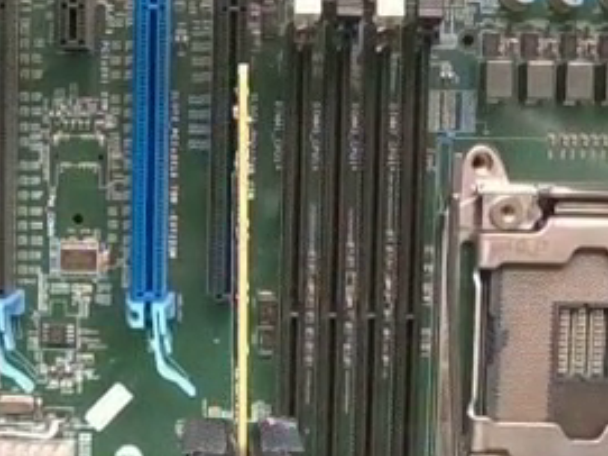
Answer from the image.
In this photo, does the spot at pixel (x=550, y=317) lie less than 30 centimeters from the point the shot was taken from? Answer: yes
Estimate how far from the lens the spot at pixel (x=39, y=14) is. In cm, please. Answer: 22.5 centimeters
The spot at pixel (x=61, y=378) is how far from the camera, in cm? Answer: 23.6 centimeters
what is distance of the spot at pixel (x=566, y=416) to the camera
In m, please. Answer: 0.249 meters
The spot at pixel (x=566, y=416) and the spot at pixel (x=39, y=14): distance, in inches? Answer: 7.0 inches
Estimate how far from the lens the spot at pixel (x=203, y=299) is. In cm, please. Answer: 23.9 centimeters
